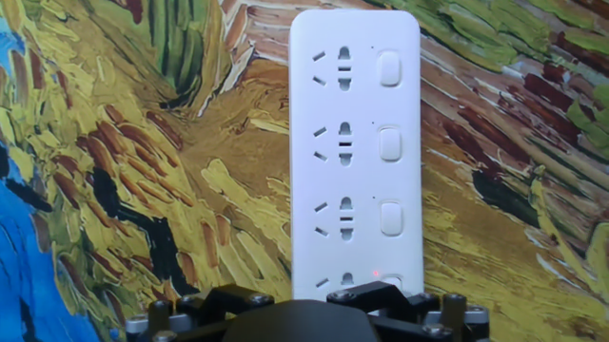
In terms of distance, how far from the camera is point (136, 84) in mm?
255

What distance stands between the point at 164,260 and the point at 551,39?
0.279 metres

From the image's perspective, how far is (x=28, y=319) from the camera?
9.88 inches

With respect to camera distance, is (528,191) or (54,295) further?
(528,191)

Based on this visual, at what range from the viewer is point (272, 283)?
26.2cm

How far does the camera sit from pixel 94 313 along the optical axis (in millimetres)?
254

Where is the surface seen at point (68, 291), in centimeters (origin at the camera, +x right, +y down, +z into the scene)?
(-14.0, 7.3, 25.3)

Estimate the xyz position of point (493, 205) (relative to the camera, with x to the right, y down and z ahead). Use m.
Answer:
(0.118, 0.025, 0.274)

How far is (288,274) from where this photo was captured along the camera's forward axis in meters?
0.263

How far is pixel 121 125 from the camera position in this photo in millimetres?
255

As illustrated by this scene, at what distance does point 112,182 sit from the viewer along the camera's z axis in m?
0.255

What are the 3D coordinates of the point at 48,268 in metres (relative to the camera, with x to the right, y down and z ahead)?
(-0.151, 0.059, 0.252)

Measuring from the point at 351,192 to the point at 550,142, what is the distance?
140mm

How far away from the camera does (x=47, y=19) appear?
251mm

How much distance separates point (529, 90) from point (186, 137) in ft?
0.713

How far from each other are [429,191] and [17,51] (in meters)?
0.259

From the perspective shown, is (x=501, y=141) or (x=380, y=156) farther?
(x=501, y=141)

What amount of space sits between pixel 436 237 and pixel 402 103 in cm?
9.0

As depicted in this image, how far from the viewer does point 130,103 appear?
255 mm

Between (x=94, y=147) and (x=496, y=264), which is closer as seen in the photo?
(x=94, y=147)

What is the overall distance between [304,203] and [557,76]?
0.606 ft
